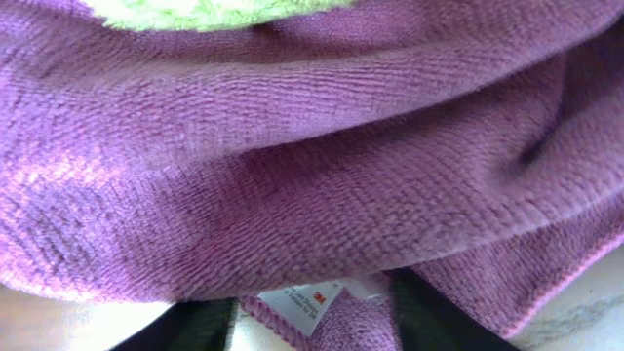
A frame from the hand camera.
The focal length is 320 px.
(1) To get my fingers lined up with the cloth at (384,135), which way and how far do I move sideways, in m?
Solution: Right 0.019 meters.
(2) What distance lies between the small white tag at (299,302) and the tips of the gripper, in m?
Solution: 0.008 meters.
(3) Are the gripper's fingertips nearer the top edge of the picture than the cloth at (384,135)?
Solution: No.
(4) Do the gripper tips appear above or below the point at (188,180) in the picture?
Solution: Below.
